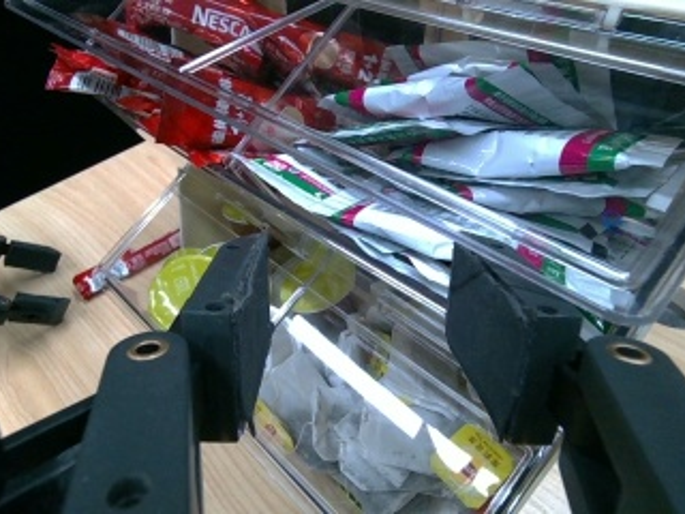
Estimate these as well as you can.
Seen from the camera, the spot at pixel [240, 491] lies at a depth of 27.6 centimeters.
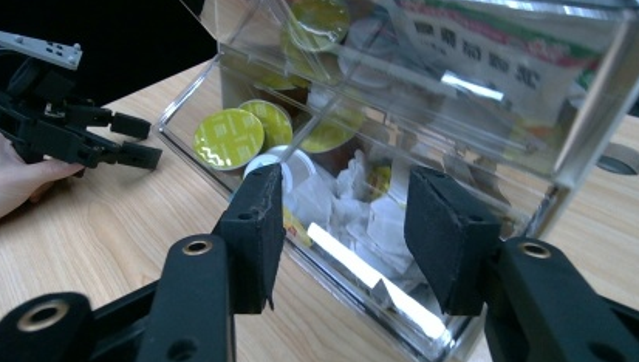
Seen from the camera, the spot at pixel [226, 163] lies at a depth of 23.7 centimeters.
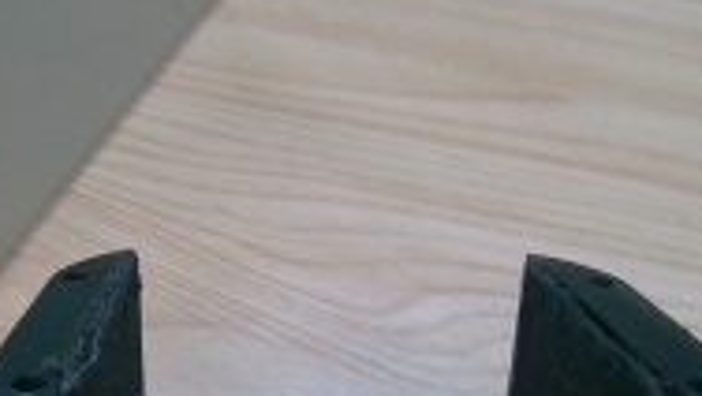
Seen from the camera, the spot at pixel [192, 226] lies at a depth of 18.6 centimeters.
